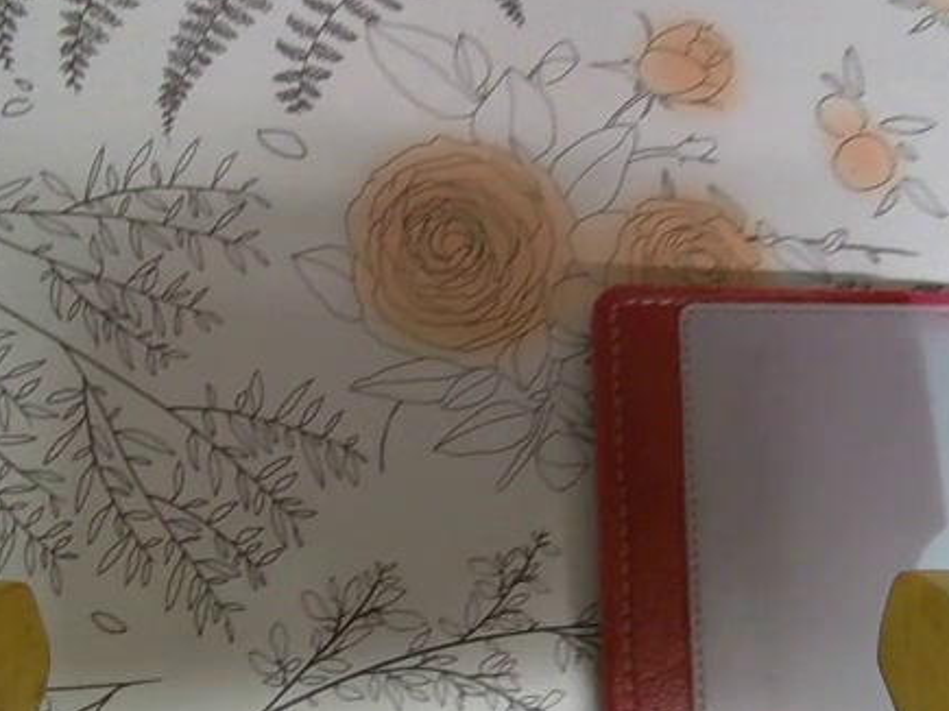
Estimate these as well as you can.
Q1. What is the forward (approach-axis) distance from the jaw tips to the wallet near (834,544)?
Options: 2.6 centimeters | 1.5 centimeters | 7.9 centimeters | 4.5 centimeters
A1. 4.5 centimeters

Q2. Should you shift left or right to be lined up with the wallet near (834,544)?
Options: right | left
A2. right

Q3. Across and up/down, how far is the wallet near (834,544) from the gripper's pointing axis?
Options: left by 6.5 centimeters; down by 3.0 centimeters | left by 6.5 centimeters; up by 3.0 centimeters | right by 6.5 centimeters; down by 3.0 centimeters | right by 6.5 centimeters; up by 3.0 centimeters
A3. right by 6.5 centimeters; down by 3.0 centimeters

